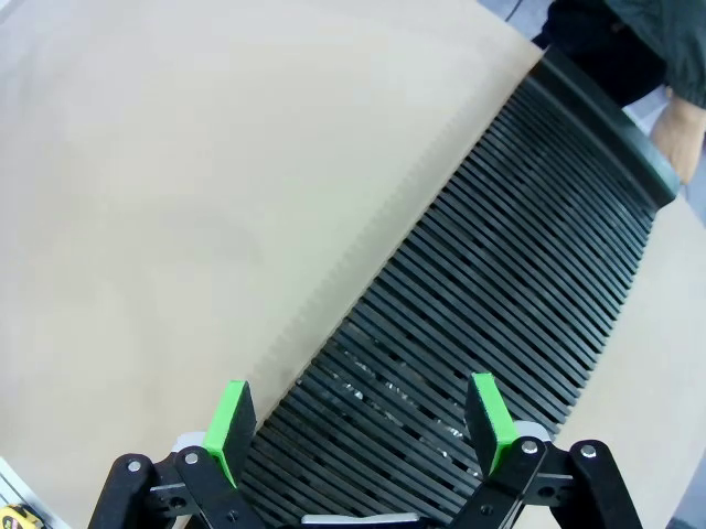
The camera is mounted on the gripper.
[INFO] rack position in the image: (496, 298)
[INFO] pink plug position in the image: Not in view
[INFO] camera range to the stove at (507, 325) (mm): Can't see any stove
[INFO] camera depth of pixel (74, 196) (mm): 242
